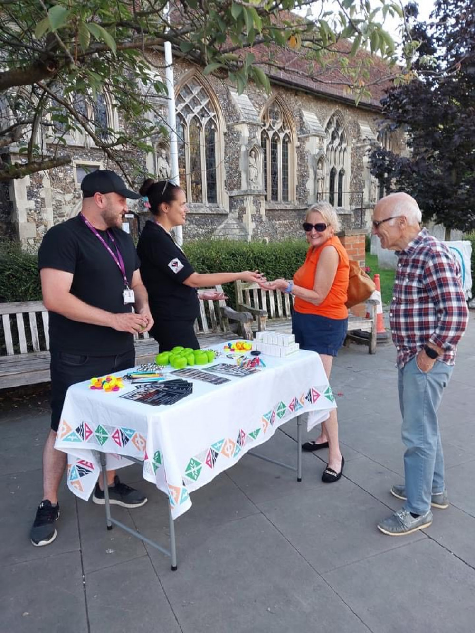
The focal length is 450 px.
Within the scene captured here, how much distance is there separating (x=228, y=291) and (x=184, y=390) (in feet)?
13.8

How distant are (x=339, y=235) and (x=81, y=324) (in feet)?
16.2

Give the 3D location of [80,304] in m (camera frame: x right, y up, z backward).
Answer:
(-0.85, 0.06, -2.45)

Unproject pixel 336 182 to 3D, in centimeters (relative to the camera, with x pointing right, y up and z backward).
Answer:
(467, 637, -2139)

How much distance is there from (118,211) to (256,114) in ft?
49.8

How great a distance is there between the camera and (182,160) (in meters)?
15.5

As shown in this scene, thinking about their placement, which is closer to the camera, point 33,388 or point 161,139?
point 33,388

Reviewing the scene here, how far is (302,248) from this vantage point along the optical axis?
721cm

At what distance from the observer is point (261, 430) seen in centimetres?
279

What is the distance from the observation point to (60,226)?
248 cm

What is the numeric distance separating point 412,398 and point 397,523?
0.77 m

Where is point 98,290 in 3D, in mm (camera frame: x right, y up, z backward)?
(-802, 148, -2607)

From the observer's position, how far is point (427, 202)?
11406mm

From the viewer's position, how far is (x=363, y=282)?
11.3ft

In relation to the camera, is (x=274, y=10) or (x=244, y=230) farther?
(x=244, y=230)

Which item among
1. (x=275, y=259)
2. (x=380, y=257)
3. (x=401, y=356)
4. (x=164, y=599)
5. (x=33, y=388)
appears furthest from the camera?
(x=380, y=257)

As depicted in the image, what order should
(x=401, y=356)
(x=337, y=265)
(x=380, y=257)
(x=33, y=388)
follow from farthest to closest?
(x=380, y=257) > (x=33, y=388) > (x=337, y=265) > (x=401, y=356)

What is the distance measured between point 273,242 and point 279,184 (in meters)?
11.8

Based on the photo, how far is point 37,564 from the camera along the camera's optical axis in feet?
8.02

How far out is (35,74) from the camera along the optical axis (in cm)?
296

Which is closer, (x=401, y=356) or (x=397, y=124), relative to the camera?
(x=401, y=356)

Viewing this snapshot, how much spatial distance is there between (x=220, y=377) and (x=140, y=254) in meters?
1.12

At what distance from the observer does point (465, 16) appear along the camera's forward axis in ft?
32.9
